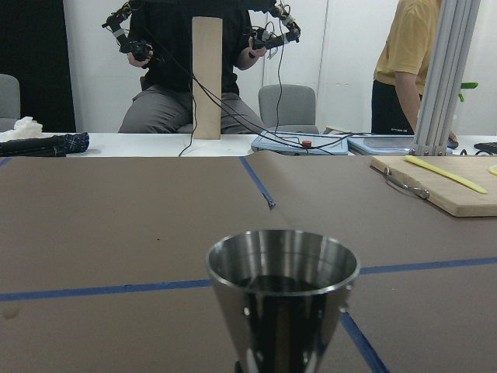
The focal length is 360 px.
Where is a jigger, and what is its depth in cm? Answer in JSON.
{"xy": [282, 283], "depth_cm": 14.2}
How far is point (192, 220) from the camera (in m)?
0.425
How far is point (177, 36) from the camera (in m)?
1.490
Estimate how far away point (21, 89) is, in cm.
210.2
